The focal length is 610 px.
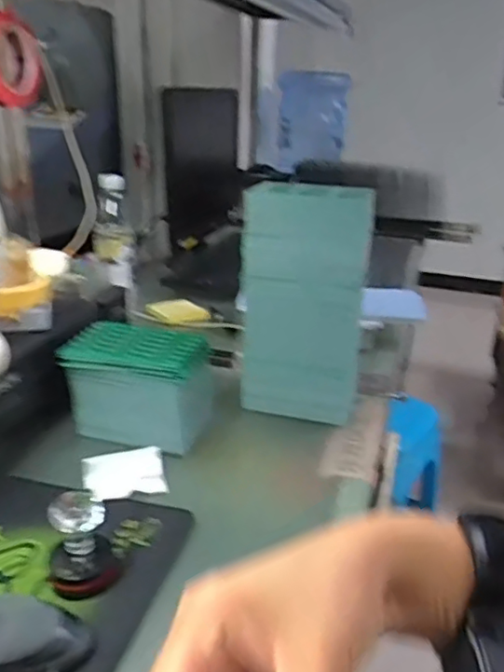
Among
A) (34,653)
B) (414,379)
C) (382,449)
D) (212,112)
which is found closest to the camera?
(34,653)

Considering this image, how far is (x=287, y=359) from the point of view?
28.33 inches

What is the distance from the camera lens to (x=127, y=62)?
178.7 centimetres

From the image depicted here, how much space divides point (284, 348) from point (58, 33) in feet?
4.906

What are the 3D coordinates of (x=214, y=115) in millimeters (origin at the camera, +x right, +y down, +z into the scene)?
(-90, -537, 1496)

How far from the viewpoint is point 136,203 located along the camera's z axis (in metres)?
1.925

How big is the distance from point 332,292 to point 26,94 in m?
0.542

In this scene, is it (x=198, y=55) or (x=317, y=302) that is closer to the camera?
(x=317, y=302)

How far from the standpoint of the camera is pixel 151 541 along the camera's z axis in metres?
0.542

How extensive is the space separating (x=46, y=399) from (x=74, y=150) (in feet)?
1.414

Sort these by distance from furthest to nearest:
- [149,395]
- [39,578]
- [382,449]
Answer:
[382,449] > [149,395] > [39,578]

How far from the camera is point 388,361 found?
92.7 centimetres

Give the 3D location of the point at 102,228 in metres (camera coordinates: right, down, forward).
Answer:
(-0.249, -0.178, 1.025)

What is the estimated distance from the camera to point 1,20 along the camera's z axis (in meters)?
0.827

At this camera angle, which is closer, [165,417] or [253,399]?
[165,417]

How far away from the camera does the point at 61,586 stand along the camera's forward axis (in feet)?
1.577

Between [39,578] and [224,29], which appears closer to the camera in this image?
[39,578]

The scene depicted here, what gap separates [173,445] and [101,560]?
0.613 feet

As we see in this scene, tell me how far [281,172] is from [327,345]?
1.253 meters

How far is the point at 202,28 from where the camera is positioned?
5.664ft

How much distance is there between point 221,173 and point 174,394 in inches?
41.18

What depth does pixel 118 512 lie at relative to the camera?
56.8cm

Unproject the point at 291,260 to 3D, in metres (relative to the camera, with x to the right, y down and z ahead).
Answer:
(0.043, -0.083, 0.674)
